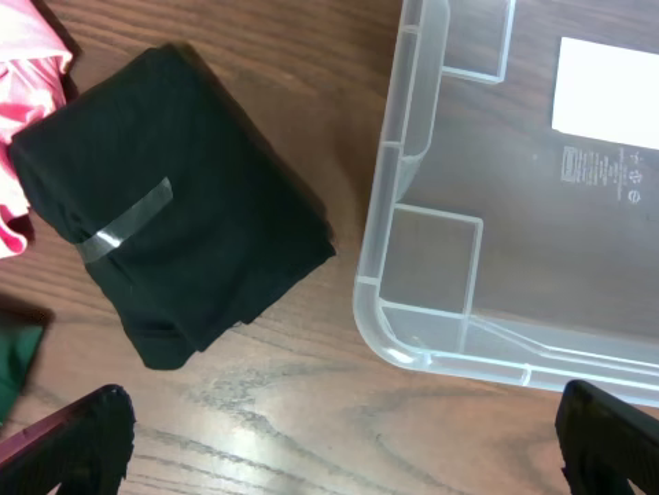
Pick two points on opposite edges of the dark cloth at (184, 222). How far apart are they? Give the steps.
Real span: about 16.8 cm
Edges: (90, 90), (252, 318)
Span in pixels = sqrt((252 - 90)^2 + (318 - 90)^2) = 280 px
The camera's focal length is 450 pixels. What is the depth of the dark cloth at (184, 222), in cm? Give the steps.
Distance = focal length * real span / span in pixels = 450 * 16.8 / 280 = 27.0 cm
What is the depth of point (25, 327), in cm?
27.7
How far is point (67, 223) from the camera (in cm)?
26.3
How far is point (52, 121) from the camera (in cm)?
26.0
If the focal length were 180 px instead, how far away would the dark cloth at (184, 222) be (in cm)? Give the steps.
Distance = focal length * real span / span in pixels = 180 * 16.8 / 280 = 10.8 cm
